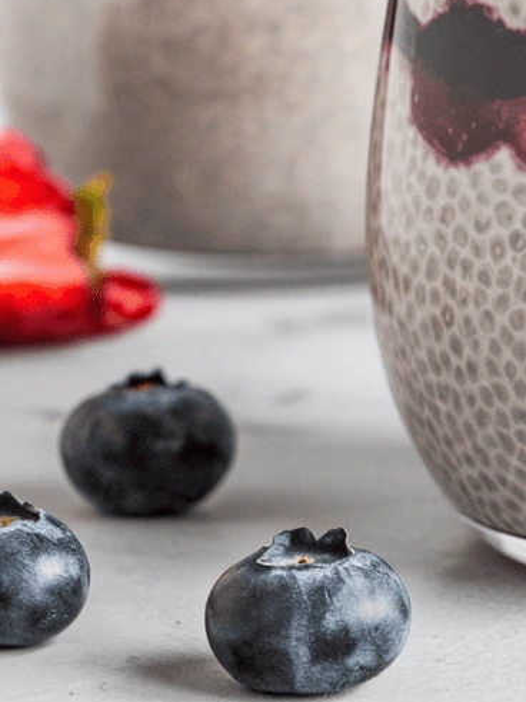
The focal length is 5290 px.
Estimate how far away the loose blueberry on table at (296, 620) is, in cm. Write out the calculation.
Edges: (205, 610), (410, 610)
Actual size ~ 2.0 cm
Size in pixels = 410 - 205 = 205 px
Depth = focal length * actual size / size in pixels = 5290 * 2.0 / 205 = 51.6 cm
